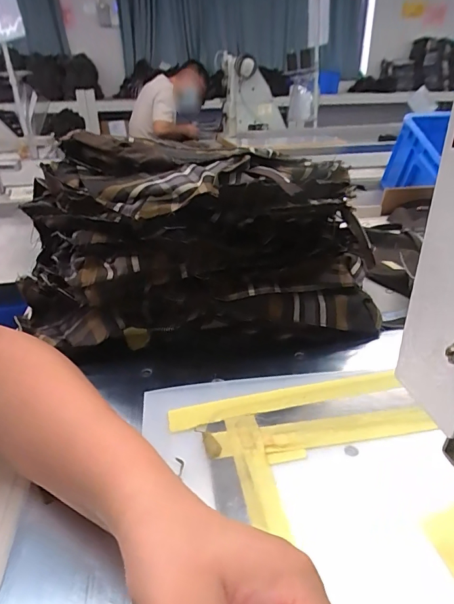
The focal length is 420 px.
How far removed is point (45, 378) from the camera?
11.31 inches

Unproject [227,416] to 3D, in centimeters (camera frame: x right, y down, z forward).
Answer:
(0.1, 9.2, 33.5)

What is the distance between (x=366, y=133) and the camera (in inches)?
66.19

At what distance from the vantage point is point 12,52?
1.80 meters

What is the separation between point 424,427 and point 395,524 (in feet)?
0.31

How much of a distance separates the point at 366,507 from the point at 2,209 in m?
1.10

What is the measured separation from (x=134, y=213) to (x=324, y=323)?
21.6 centimetres

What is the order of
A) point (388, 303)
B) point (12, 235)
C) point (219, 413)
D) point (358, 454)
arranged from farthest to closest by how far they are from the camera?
point (12, 235) → point (388, 303) → point (219, 413) → point (358, 454)

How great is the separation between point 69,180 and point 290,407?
0.990 feet

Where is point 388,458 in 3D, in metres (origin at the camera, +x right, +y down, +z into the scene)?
(0.115, 0.112, 0.300)

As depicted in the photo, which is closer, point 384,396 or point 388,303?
point 384,396

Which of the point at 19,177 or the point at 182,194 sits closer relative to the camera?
the point at 182,194

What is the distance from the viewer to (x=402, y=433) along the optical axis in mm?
318

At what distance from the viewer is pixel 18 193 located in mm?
1111

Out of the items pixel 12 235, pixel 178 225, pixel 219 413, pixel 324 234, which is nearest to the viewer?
pixel 219 413

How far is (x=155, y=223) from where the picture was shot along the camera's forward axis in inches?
14.95

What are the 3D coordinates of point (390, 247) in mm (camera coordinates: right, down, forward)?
(265, -88, 681)

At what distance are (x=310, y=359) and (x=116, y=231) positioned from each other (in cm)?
22.2

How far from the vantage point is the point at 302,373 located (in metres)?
0.38

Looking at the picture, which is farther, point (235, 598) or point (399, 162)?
point (399, 162)

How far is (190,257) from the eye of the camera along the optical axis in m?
0.38

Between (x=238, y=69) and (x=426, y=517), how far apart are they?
8.064 feet

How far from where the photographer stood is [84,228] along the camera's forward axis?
16.06 inches
